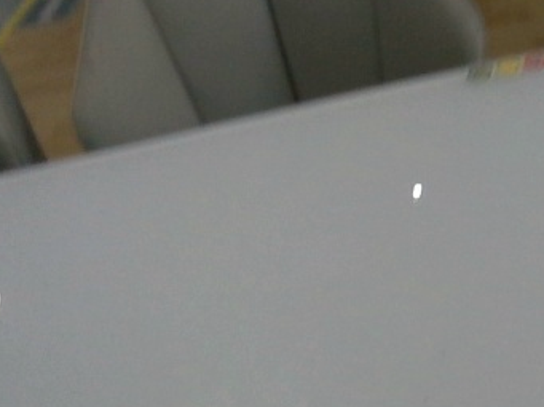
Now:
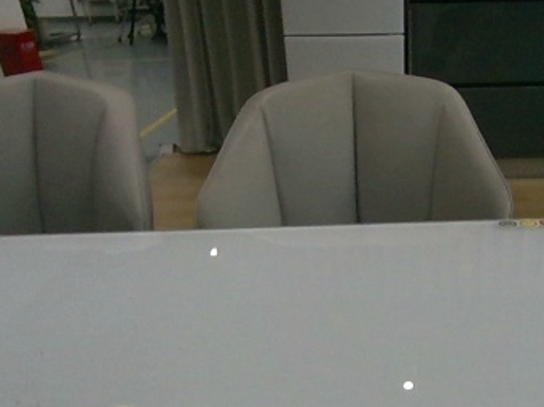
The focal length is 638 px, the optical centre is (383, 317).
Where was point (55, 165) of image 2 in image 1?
out of view
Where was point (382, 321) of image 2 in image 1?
[318, 282]
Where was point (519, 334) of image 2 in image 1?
[505, 277]
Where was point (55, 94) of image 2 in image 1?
out of view
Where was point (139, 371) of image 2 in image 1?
out of view
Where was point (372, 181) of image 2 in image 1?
[297, 28]
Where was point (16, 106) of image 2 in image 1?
out of view
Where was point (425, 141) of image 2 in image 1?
out of view
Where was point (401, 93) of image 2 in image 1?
out of view
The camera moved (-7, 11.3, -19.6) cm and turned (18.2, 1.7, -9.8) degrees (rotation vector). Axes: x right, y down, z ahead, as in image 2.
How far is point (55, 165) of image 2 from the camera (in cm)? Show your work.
Same point in image 1: out of view, so can't triangulate
Estimated depth ≈ 104.4 cm
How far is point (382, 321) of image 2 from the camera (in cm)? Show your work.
Same point in image 1: (318, 282)
Lens distortion: small
With the camera's turn undone = (318, 282) rotated by (-18.2, -1.7, 9.8) degrees = (286, 475)
Parallax in y = 475 − 321 = 154 px
Pixels from centre = 475 − 317 = 158 px
Depth = (focal length × move down − pixels from centre × move ahead) / parallax = (638 × 11.3 − 158 × (-19.6)) / 154 = (7209.4 − (-3096.8)) / 154 = 10306.2 / 154 = 66.9 cm
